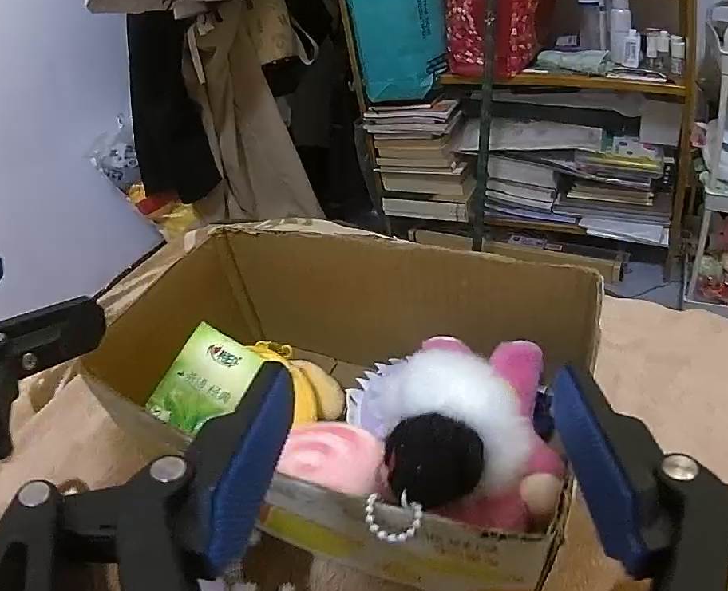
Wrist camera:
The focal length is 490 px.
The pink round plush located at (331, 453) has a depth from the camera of 7.2 inches.
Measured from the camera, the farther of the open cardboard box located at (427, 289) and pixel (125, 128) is pixel (125, 128).
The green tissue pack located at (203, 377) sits 10.0 inches from the camera.
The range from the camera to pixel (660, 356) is 11.7 inches.
